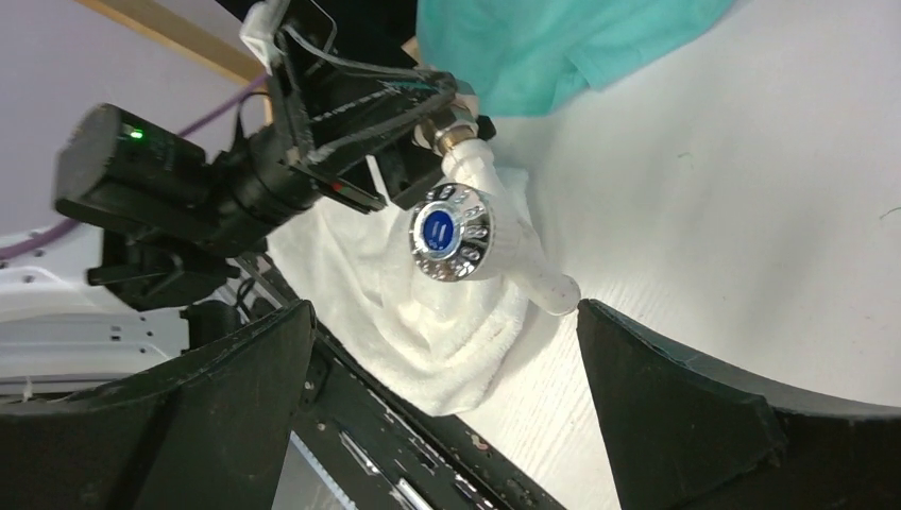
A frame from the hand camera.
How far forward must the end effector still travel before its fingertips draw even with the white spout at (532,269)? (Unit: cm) approximately 4.1 centimetres
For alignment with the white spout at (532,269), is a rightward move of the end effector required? yes
